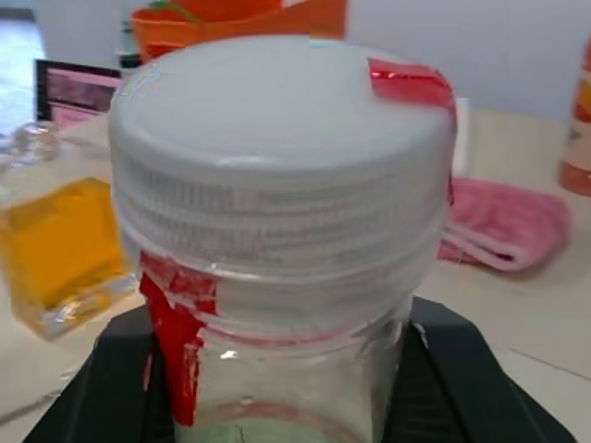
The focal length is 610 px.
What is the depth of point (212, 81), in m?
0.07
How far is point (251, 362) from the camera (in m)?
0.07
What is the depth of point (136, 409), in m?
0.06
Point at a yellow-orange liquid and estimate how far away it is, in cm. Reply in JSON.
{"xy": [56, 244], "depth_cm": 41.1}
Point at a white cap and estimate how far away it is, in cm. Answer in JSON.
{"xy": [266, 171], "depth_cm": 5.7}
